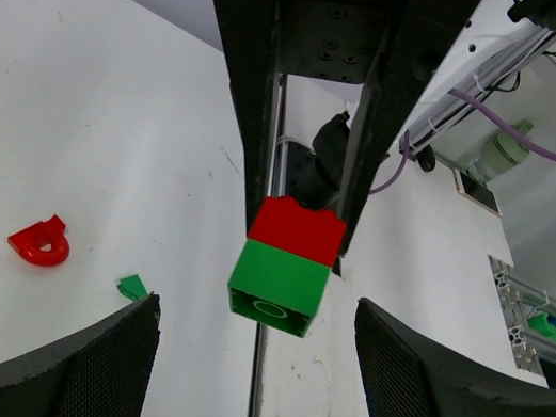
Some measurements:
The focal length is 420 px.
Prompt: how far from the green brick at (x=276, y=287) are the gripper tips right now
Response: 1.2 centimetres

